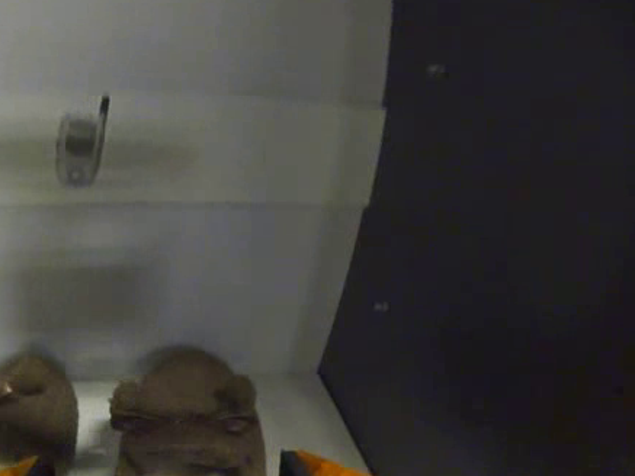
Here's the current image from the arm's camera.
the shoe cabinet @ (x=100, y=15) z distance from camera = 20 cm
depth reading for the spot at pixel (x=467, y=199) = 22 cm
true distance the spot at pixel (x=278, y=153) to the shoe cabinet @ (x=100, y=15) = 13 cm
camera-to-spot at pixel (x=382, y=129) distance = 28 cm
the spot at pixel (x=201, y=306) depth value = 30 cm
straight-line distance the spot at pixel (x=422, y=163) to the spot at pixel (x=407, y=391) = 14 cm
